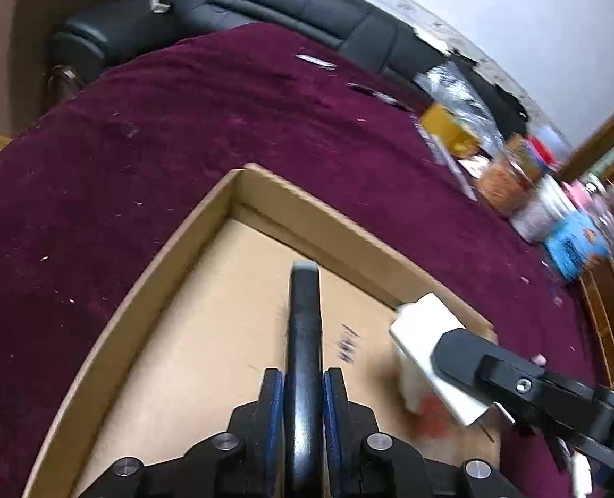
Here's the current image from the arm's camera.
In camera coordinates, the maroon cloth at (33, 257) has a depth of 116 millimetres.
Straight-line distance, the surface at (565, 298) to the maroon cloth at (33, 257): 675 millimetres.
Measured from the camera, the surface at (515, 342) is 277 millimetres away.
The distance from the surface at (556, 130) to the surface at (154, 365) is 2067 millimetres.
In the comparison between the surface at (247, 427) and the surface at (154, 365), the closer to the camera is the surface at (247, 427).
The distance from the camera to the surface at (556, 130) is 1356 millimetres.
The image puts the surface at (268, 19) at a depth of 1070 millimetres.
